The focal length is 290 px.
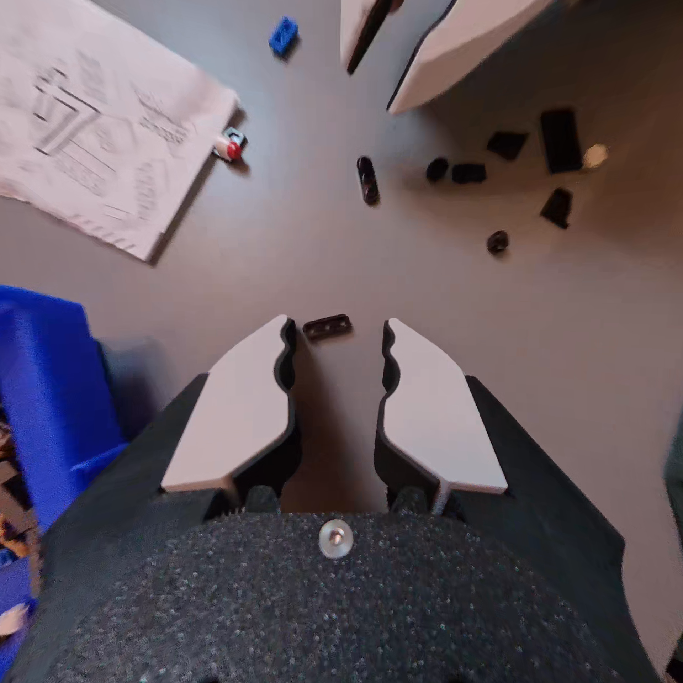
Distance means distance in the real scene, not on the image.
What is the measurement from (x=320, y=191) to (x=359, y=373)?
97mm

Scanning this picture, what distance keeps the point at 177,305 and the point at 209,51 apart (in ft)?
0.442

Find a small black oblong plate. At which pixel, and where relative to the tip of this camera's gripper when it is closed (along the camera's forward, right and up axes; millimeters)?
[327, 326], offset (3, -6, -2)

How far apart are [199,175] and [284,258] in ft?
0.203

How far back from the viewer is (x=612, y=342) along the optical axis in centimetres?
14.9

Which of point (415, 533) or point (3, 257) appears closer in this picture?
point (415, 533)

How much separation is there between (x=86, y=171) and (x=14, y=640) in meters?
0.232

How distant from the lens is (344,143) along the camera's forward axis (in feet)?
0.495

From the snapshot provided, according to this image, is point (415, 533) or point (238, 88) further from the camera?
point (238, 88)

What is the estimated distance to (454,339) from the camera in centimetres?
14.9

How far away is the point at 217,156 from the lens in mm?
150

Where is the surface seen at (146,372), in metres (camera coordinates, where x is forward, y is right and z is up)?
(0.146, -0.099, -0.016)

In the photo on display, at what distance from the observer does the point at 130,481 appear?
0.199 ft

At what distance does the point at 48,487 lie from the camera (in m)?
0.094

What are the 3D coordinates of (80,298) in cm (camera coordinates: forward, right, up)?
(14.6, -13.3, 2.2)

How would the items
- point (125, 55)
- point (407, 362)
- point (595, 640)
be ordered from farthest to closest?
point (125, 55)
point (407, 362)
point (595, 640)

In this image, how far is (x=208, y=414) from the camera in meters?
0.077

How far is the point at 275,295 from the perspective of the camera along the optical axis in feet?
0.487
